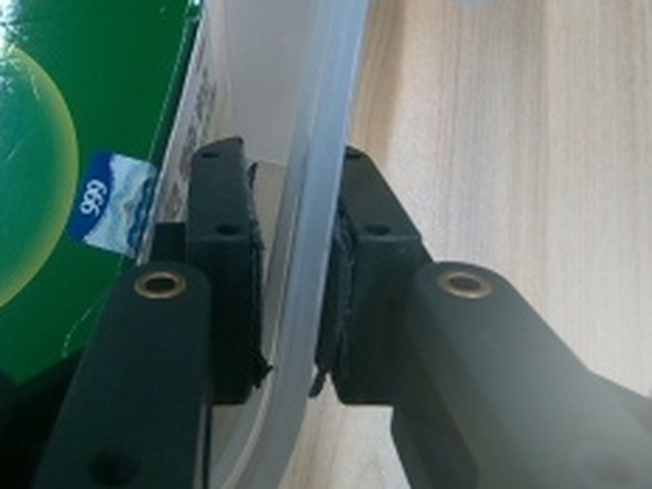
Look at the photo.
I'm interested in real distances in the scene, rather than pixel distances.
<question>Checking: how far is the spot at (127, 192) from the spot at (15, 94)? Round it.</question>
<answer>5 centimetres</answer>
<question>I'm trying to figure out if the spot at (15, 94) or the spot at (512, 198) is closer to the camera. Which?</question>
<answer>the spot at (15, 94)</answer>
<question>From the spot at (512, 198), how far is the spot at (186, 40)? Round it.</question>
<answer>11 centimetres</answer>
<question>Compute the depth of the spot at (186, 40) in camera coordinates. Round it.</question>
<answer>17 centimetres</answer>
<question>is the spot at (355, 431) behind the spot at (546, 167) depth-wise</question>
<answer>no</answer>
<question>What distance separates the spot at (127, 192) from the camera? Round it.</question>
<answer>16 centimetres</answer>
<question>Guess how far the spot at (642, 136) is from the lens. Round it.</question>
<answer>20 centimetres</answer>
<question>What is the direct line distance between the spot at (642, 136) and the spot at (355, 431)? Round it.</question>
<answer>12 centimetres</answer>
